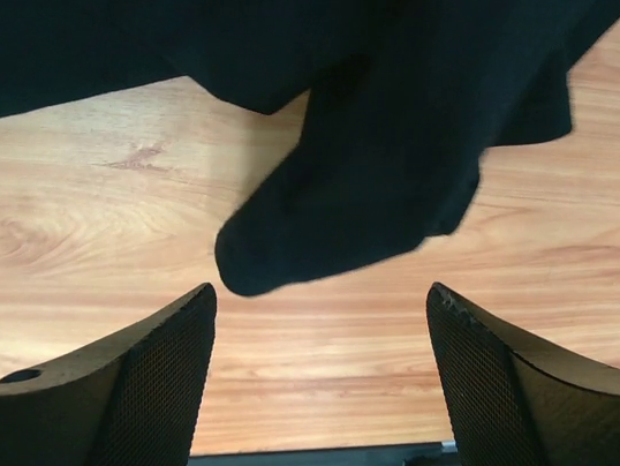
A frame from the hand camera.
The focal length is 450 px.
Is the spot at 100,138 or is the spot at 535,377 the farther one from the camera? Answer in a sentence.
The spot at 100,138 is farther.
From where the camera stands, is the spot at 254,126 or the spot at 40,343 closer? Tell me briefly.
Closer: the spot at 254,126
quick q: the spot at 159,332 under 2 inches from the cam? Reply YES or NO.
NO
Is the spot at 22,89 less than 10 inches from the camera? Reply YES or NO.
YES
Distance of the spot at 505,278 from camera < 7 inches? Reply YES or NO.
NO
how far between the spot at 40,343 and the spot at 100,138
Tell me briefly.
Approximately 4.7 inches.
